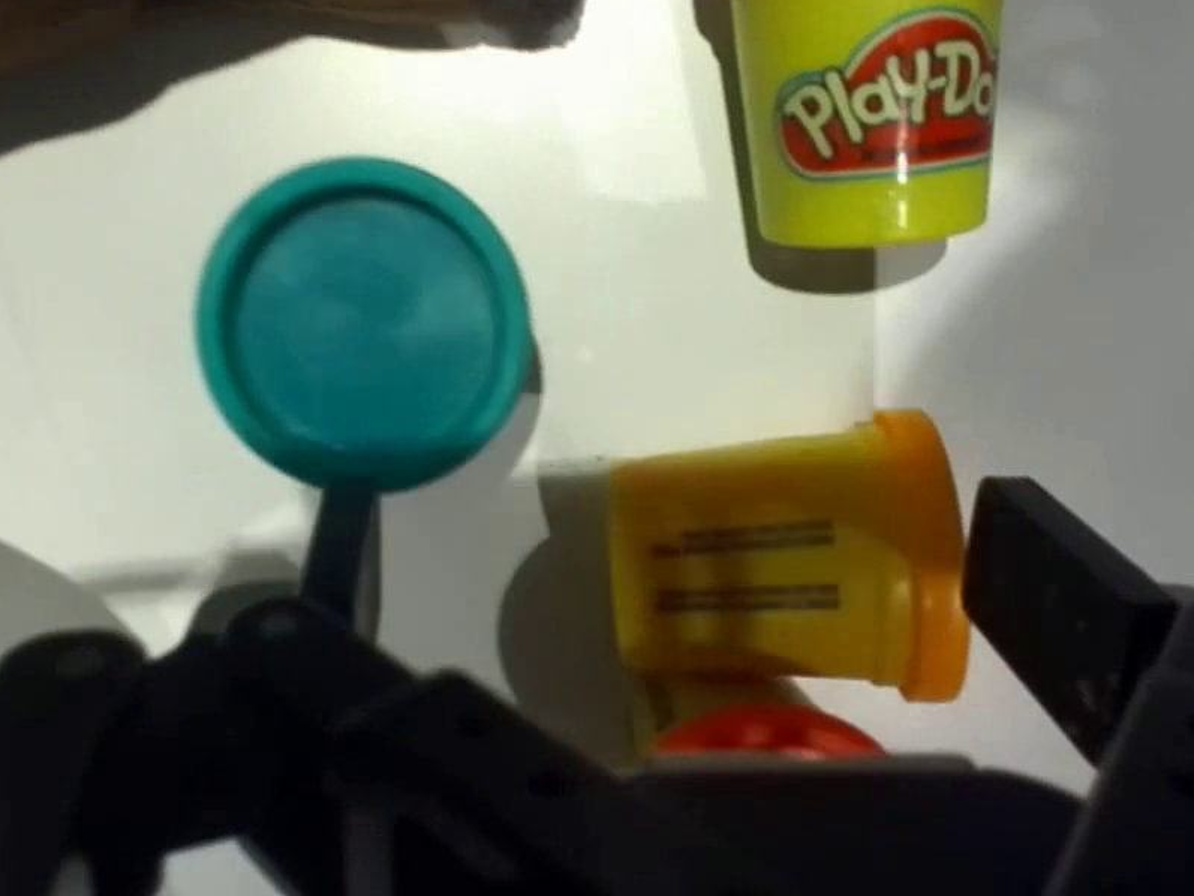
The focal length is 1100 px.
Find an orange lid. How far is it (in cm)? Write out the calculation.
Position in the image: (748, 728)
Edges: (672, 729), (863, 733)
Span in the image = √((863 − 672)² + (733 − 729)²) = 191 px
True span ≈ 3.1 cm
Depth = focal length × true span / span in the image = 1100 × 3.1 / 191 = 17.9 cm
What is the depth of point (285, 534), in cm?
22.6
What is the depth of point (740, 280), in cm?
21.5
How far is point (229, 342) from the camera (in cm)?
17.2
